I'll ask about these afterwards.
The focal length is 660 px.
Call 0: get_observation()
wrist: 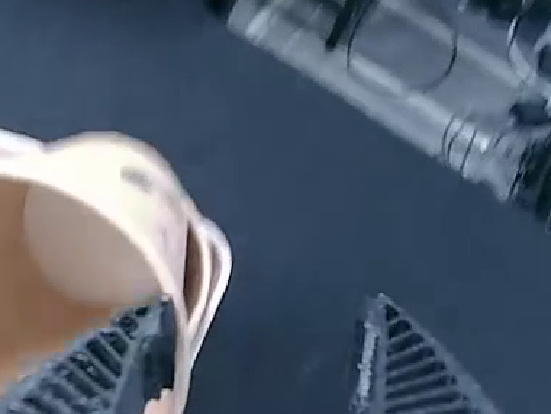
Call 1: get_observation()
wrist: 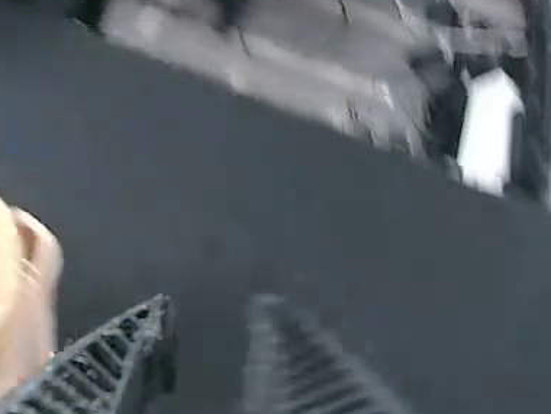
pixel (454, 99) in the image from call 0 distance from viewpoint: 1.58 metres
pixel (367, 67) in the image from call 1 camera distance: 1.58 metres
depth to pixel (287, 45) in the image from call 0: 1.51 metres
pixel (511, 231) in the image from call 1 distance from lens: 0.47 metres
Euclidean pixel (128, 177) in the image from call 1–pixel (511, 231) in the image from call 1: 0.26 metres
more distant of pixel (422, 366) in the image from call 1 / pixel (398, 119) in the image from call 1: pixel (398, 119) in the image from call 1
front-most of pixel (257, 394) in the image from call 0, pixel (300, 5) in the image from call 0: pixel (257, 394) in the image from call 0
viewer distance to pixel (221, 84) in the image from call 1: 0.47 metres
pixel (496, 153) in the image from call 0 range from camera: 1.54 metres
